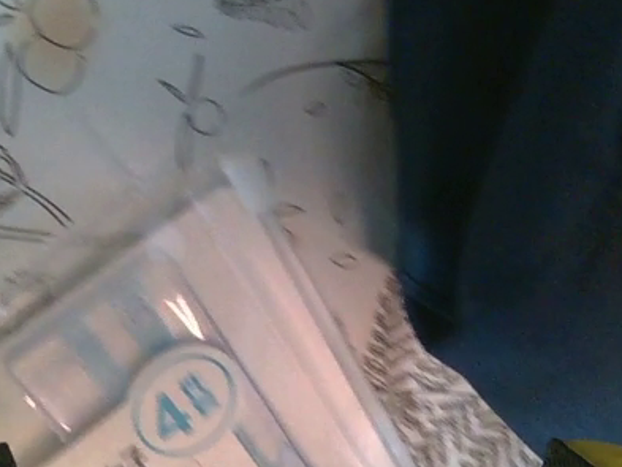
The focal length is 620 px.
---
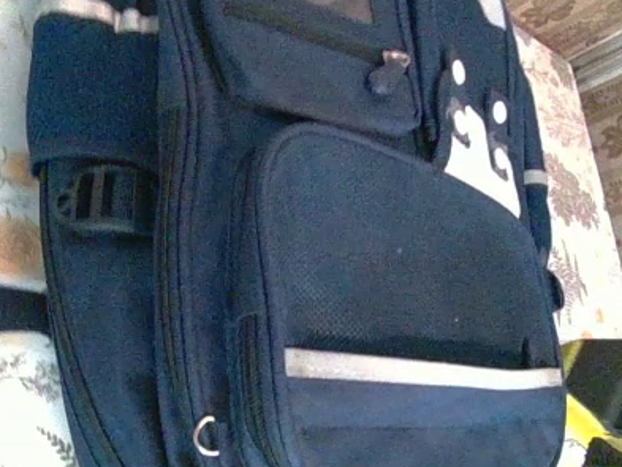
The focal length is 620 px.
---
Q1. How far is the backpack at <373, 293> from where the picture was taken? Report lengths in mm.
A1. In this image, the depth of the backpack at <373, 293> is roughly 265 mm.

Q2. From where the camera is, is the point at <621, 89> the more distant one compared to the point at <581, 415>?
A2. Yes

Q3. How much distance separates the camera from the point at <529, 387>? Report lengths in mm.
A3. Along the camera's viewing axis, the point at <529, 387> is 306 mm out.

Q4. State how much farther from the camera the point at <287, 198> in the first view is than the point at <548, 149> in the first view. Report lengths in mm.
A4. The distance from the camera to the point at <287, 198> in the first view exceeds that to the point at <548, 149> in the first view by 22 mm.

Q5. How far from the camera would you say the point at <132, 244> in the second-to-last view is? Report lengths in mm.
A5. The distance between the lens and the point at <132, 244> in the second-to-last view is 110 mm.

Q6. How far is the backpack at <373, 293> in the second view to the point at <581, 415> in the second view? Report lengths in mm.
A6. The 3D distance between the backpack at <373, 293> in the second view and the point at <581, 415> in the second view comes to 264 mm.

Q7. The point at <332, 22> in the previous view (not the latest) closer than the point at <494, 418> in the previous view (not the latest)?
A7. Yes

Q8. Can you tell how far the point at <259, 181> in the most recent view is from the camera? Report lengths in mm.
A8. The point at <259, 181> in the most recent view appears at a camera distance of 230 mm.

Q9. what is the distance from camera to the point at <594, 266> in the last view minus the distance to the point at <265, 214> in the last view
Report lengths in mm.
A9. From the camera, the point at <594, 266> in the last view is more distant than the point at <265, 214> in the last view by 488 mm.

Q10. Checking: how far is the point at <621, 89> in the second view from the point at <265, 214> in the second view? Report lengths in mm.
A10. From the point at <621, 89> in the second view to the point at <265, 214> in the second view it is 827 mm.

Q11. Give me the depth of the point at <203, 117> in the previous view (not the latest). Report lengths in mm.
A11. The distance between the camera and the point at <203, 117> in the previous view (not the latest) comes out to 112 mm.

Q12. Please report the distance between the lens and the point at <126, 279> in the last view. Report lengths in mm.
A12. The point at <126, 279> in the last view lies at roughly 247 mm from the camera.

